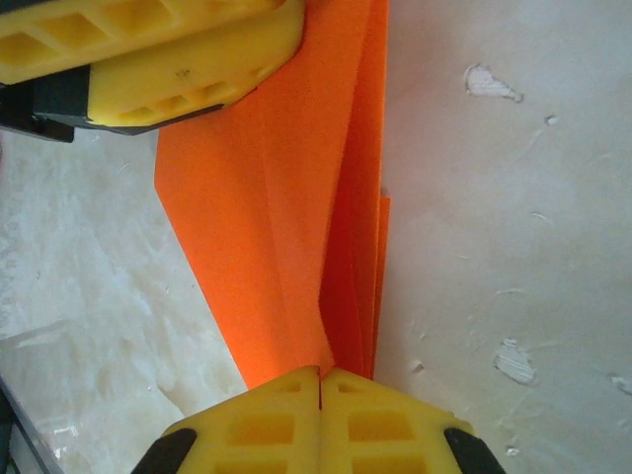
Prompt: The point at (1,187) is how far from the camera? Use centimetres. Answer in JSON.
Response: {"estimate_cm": 29.3}

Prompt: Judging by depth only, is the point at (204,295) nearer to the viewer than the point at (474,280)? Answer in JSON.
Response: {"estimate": false}

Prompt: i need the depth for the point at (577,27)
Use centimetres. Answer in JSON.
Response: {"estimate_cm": 6.8}

